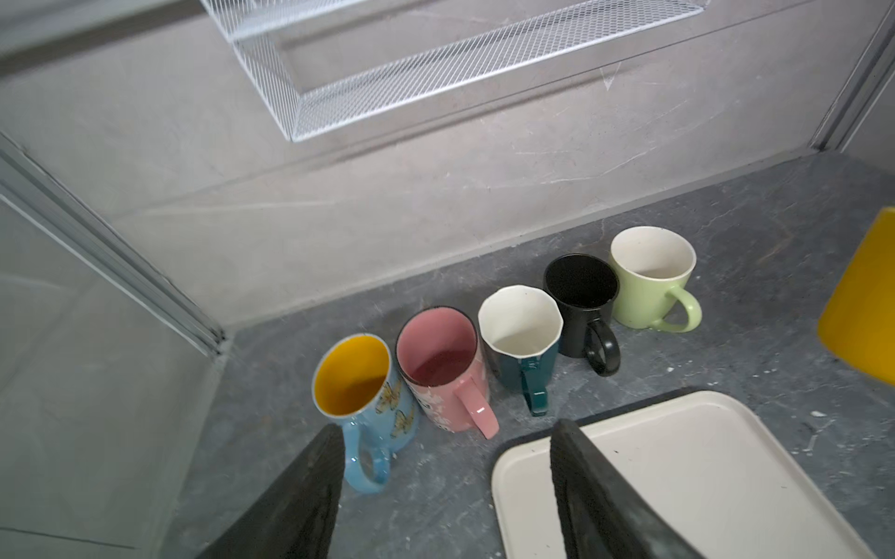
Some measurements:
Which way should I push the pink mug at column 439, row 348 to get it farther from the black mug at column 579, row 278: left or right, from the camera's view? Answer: left
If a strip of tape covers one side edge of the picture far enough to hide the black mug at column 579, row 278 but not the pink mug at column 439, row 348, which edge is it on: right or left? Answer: right
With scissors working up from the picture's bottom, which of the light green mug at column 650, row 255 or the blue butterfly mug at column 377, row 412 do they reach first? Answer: the blue butterfly mug
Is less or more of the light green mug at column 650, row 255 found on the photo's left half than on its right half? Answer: less
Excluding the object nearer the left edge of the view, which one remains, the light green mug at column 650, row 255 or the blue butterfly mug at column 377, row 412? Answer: the light green mug
